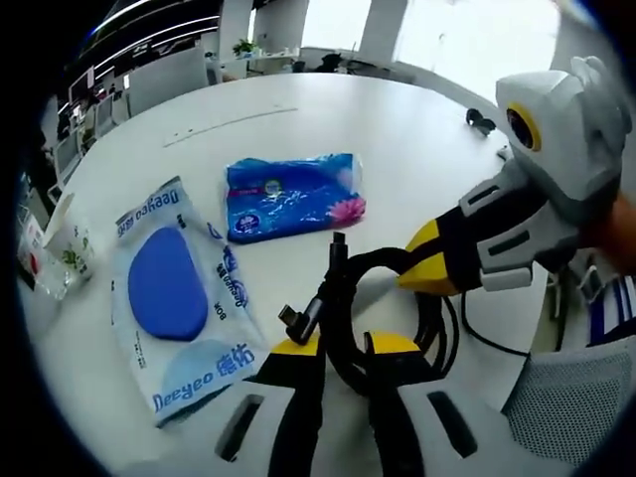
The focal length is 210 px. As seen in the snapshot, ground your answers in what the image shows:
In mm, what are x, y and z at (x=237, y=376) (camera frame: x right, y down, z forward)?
(-59, 76, 94)

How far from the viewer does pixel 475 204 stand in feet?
0.394

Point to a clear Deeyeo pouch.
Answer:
[180, 298]

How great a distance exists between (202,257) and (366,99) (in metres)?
0.608

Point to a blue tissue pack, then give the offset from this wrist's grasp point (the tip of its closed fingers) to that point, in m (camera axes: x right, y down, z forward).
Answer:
(291, 195), offset (-0.042, -0.098, 0.070)

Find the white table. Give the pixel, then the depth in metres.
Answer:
[397,149], 0.322 metres

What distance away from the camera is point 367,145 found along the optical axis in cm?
31.0

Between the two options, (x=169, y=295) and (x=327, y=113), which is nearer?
(x=169, y=295)

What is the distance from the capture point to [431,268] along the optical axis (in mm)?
124

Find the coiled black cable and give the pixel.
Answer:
[394,298]

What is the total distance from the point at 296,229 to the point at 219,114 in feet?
1.269

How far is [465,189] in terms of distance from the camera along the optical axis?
0.955ft

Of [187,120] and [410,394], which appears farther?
[187,120]

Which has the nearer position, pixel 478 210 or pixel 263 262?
pixel 478 210

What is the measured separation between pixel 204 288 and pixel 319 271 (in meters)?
0.093

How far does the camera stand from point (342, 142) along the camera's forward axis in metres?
0.302

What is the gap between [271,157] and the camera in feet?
0.825

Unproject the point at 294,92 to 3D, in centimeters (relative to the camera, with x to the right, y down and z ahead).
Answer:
(-12.4, -43.0, 47.2)

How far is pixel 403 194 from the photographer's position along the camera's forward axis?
9.65 inches

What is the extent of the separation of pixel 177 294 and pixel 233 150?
8.71 inches

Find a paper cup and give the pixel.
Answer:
(67,247)

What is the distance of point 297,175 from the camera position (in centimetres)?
19.6
